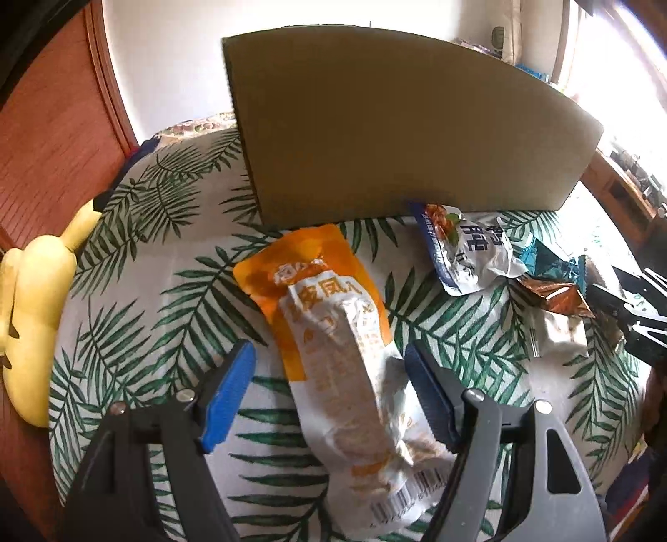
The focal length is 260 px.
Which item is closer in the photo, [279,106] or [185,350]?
[279,106]

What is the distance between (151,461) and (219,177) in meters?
0.226

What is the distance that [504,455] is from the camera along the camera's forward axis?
0.284 feet

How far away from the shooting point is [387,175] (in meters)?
0.141

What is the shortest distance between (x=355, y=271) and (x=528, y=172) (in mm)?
164

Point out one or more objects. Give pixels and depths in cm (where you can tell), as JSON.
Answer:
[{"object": "orange-and-white snack packet", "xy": [317, 275], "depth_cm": 13.1}, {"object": "tall cardboard box", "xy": [396, 138], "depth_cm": 11.8}, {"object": "yellow plush toy", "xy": [33, 317]}]

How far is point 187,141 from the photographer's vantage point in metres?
0.260

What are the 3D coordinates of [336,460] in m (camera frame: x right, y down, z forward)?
(0.002, 0.079, 0.090)

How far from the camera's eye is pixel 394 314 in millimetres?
135

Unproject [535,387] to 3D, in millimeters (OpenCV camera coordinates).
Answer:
(122, 66, 106)

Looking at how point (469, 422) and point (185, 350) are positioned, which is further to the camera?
point (185, 350)

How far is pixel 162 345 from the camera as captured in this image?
120mm

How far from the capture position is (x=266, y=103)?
0.301 ft

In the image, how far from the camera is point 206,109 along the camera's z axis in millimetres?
1452

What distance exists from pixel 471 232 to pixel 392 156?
0.070 m

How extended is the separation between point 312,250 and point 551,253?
0.183 meters

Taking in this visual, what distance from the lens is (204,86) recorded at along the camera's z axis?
1.282 meters

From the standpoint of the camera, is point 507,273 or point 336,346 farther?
point 507,273
